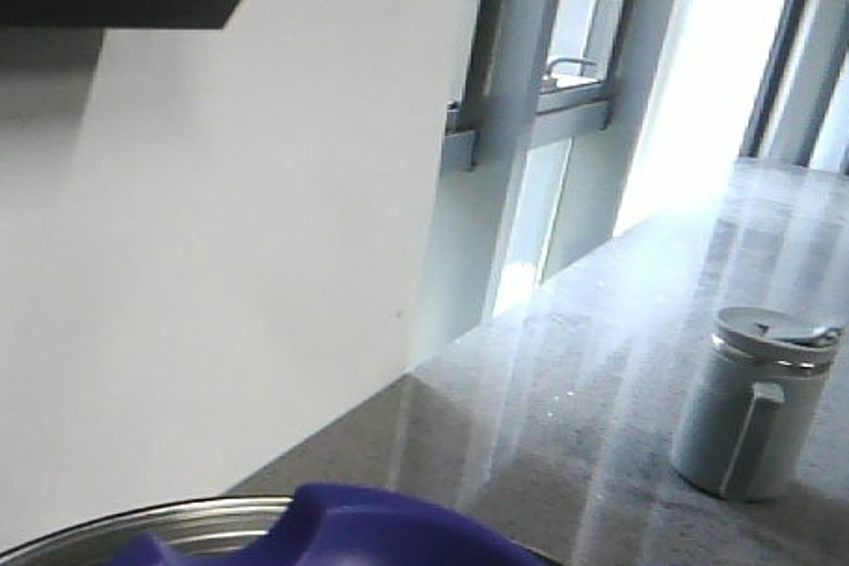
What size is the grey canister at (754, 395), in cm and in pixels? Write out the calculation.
True size ≈ 14.4 cm
Endpoints: (719, 496), (783, 314)
Apparent size = √((783 - 719)² + (496 - 314)²) = 193 px
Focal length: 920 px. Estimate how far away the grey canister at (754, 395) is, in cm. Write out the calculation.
Distance = focal length · true size / apparent size = 920 · 14.4 / 193 = 68.6 cm
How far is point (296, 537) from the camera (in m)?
0.11
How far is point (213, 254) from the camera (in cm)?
50.6
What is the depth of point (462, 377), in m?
0.82
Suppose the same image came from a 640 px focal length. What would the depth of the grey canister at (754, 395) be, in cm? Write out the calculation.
Distance = focal length · true size / apparent size = 640 · 14.4 / 193 = 47.8 cm
